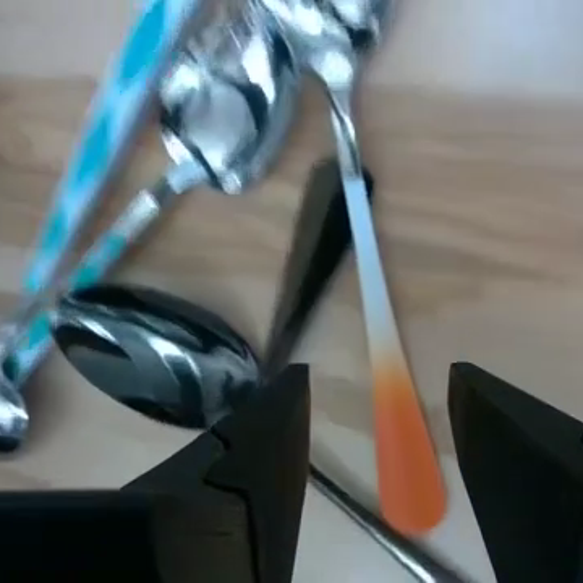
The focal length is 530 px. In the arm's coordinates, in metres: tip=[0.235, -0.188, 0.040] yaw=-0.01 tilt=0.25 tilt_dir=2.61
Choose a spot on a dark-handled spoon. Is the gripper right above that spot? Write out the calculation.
Dark-handled spoon: at (157, 355)
Going straight down, the gripper lands at: (403, 324)
Offset right in the image ~ -0.071 m
Offset up in the image ~ -0.009 m
Image right, in the arm's axes = (cos(yaw), sin(yaw)) = (cos(-0.01), sin(-0.01)) = (1.000, -0.010)
Image up, in the arm's axes = (-sin(yaw), cos(yaw)) = (0.010, 1.000)
Move = offset right * image right + offset up * image up = -0.071 * (1.000, -0.010) + (-0.009) * (0.010, 1.000) = (-0.071, -0.008) m
Goal = tip + move = (0.235, -0.188) + (-0.071, -0.008) = (0.164, -0.196) m
Distance to move = sqrt((-0.071)**2 + (-0.008)**2) = 0.071 m
Lined up (within 0.02 m)? 0.071 >= 0.02, so no
